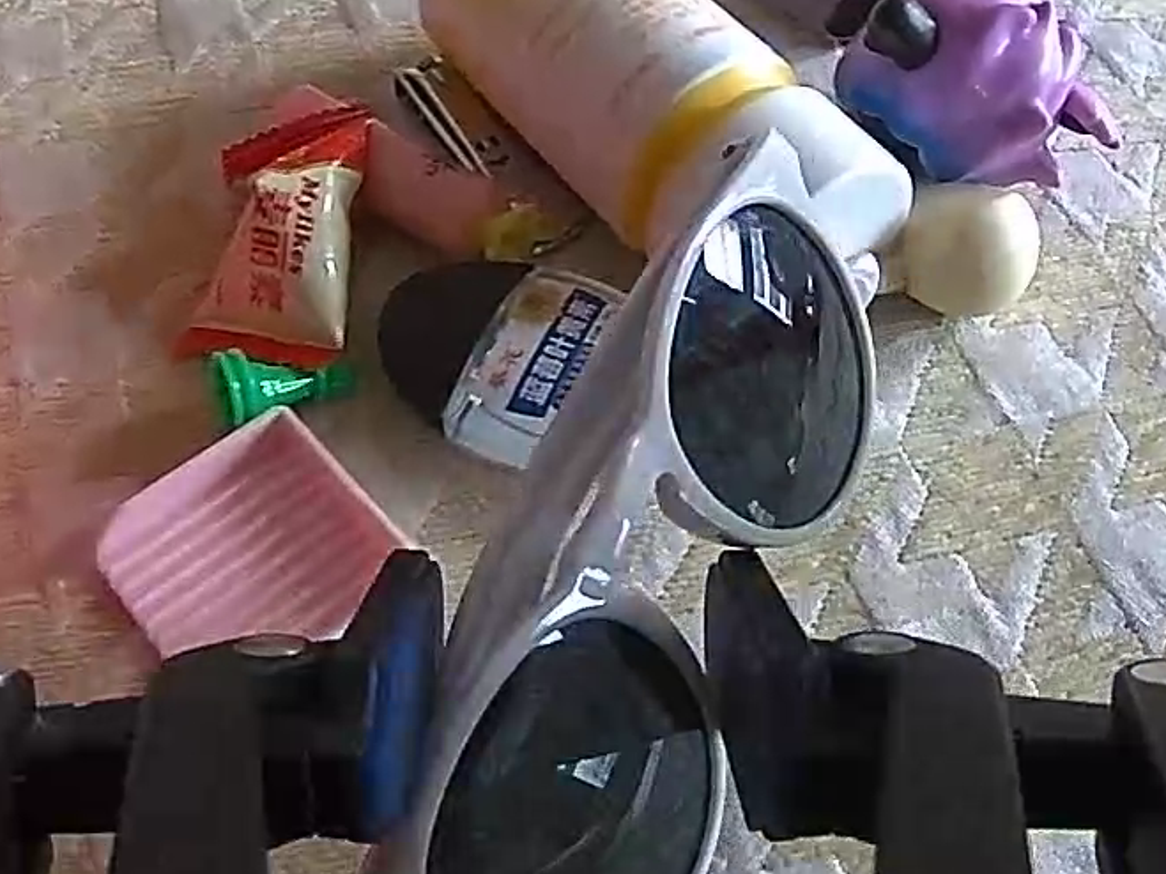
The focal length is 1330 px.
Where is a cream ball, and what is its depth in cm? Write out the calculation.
Position in the image: (972, 248)
Edge pixels: (965, 184), (965, 317)
Apparent size = 317 - 184 = 133 px
Physical size ≈ 2.4 cm
Distance = focal length * physical size / apparent size = 1330 * 2.4 / 133 = 24.0 cm
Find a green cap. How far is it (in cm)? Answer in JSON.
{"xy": [269, 390], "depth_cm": 22.2}
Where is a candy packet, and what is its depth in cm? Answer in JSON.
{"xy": [278, 266], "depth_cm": 23.5}
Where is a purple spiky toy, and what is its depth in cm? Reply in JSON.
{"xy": [977, 80], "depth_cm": 23.9}
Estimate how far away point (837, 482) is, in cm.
16.1
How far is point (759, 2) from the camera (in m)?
0.32
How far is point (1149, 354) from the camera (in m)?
0.25
